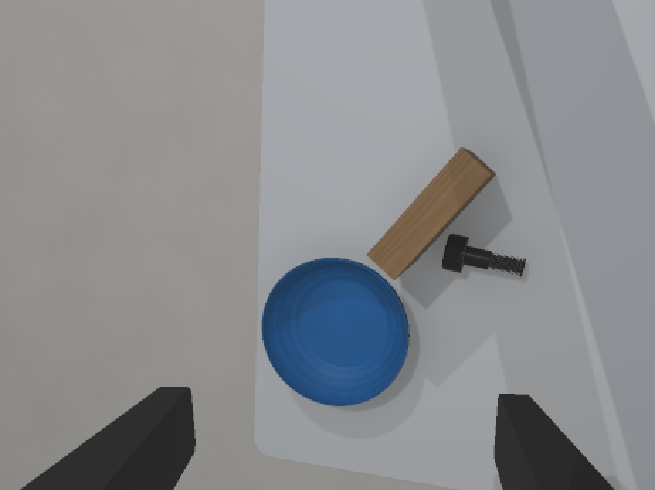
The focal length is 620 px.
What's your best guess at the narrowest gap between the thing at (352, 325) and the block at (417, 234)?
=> 2 centimetres
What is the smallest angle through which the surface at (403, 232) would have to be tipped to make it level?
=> 0°
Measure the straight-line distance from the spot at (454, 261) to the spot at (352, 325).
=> 11 centimetres
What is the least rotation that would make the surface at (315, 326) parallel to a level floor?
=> 0°
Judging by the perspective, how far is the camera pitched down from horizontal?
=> 71°
